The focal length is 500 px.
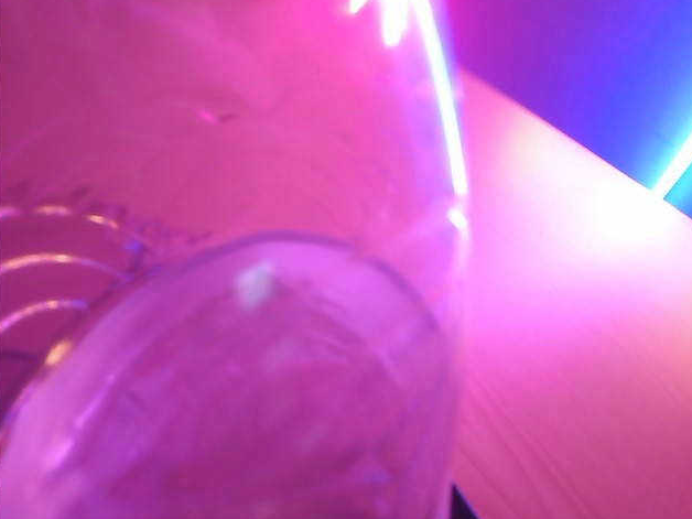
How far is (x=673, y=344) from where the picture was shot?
0.36 metres

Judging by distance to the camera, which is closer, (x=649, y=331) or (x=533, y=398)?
(x=533, y=398)

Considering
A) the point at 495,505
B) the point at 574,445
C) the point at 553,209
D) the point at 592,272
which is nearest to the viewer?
the point at 495,505

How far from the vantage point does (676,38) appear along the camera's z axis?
144.5cm

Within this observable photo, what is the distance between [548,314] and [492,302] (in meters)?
0.04

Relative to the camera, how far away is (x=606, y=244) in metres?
0.44

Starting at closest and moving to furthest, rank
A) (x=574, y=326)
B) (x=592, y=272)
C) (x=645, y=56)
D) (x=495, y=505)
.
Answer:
(x=495, y=505)
(x=574, y=326)
(x=592, y=272)
(x=645, y=56)

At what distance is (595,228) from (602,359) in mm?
158

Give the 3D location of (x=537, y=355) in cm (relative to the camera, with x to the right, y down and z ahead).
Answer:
(12.8, 6.4, 33.4)

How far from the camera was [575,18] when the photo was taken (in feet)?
5.40

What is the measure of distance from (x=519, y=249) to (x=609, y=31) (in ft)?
5.05

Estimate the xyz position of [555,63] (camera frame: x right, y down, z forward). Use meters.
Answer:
(0.732, -0.684, 1.744)

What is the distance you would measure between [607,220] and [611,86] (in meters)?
1.44

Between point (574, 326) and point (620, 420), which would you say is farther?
point (574, 326)

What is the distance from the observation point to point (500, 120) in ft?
1.95

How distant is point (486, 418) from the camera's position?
29.3 cm

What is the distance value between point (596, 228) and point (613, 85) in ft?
4.78

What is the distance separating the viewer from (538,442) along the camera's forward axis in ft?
0.94

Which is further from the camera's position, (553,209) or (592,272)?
(553,209)

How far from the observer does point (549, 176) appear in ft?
1.68

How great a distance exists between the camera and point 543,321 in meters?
0.36

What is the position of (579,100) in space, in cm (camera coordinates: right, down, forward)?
(81.6, -55.5, 174.9)

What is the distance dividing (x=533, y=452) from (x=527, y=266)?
0.528 ft
